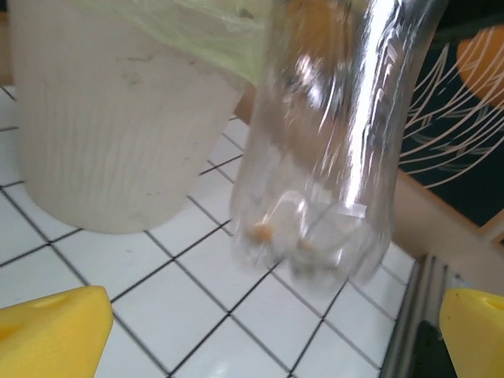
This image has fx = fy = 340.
jaw tips to the bin at 110,111 forward along the tool axis - 22.1 centimeters
gripper lateral delta to the bin at 110,111 - Left by 14.4 centimeters
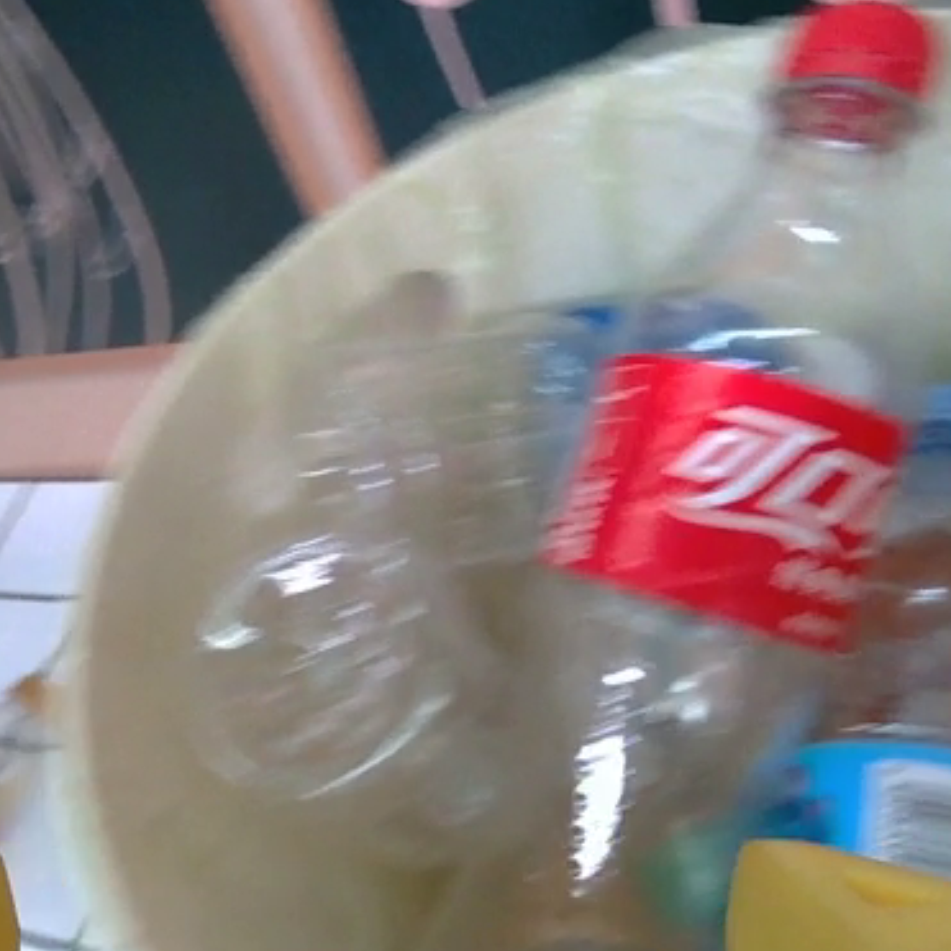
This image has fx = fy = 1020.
jaw tips to the bin at 157,801 forward along the tool axis - 7.6 centimeters
gripper lateral delta to the bin at 157,801 - Left by 3.7 centimeters
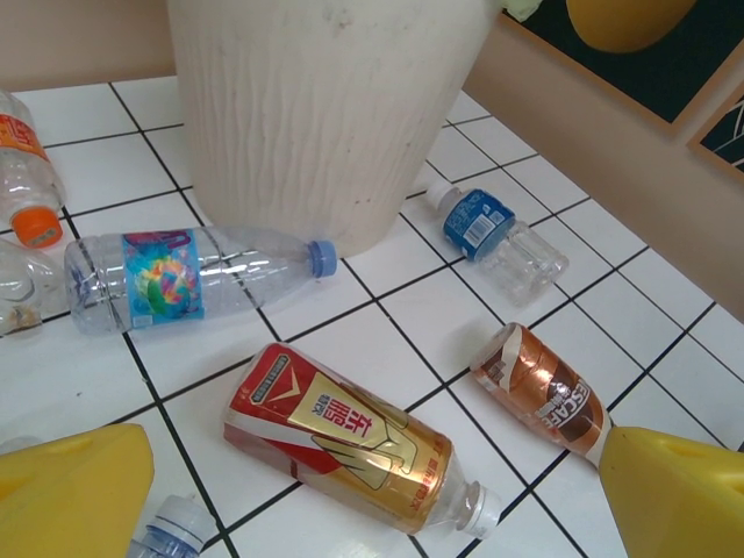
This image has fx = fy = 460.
jaw tips to the coppery brown bottle at 546,390 forward along the tool axis - 20.5 centimeters
gripper lateral delta to the red-and-gold bottle at 343,436 - Left by 1.8 centimeters
